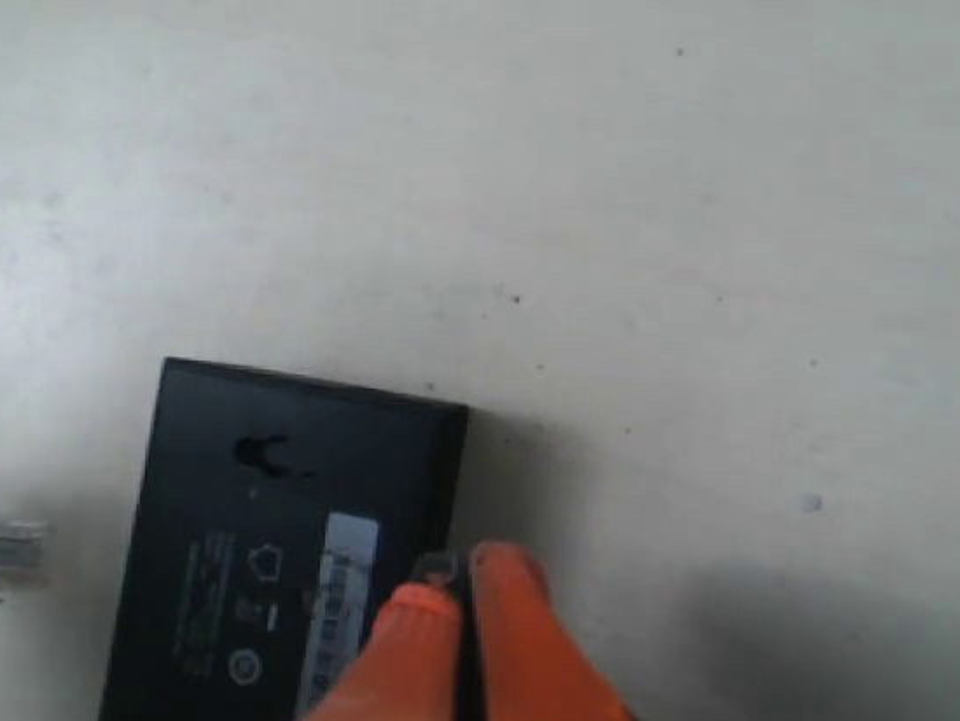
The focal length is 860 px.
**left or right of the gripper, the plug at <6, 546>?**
Left

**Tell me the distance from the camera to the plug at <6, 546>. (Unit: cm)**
18.4 centimeters

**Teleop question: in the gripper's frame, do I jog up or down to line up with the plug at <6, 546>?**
Down

